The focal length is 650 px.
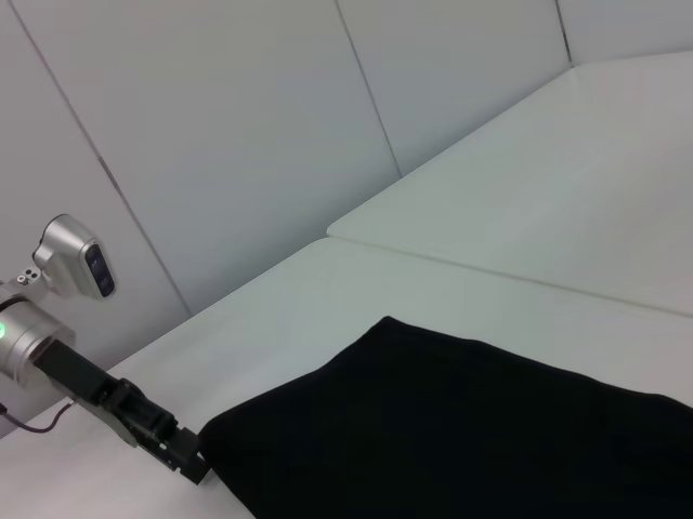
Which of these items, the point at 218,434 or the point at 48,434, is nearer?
the point at 218,434

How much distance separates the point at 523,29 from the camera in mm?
1111

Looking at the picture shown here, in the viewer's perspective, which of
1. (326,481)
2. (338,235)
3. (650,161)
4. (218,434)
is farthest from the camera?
(338,235)

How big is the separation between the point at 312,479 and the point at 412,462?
0.079 metres

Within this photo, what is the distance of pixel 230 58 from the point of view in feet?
2.874

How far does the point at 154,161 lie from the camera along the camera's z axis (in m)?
0.851

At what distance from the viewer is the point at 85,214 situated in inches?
32.28

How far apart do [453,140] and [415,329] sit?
55.8cm

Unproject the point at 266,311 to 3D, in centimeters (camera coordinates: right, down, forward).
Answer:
(-10.3, 6.1, 78.4)

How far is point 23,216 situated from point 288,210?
347mm

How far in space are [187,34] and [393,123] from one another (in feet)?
1.115

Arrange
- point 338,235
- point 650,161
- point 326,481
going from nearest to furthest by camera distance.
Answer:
point 326,481, point 650,161, point 338,235

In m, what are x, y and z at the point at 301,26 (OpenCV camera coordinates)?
(-0.072, -0.327, 0.918)

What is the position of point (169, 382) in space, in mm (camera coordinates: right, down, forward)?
(-203, 134, 727)

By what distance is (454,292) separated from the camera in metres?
0.644

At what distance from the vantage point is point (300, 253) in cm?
90.9

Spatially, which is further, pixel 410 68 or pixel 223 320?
pixel 410 68

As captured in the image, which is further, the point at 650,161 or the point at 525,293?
the point at 650,161

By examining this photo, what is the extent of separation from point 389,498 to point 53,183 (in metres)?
0.582

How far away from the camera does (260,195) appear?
0.936m

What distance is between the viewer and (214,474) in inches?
21.42

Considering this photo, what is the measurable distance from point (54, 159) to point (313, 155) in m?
0.349

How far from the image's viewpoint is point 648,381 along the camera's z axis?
442 millimetres
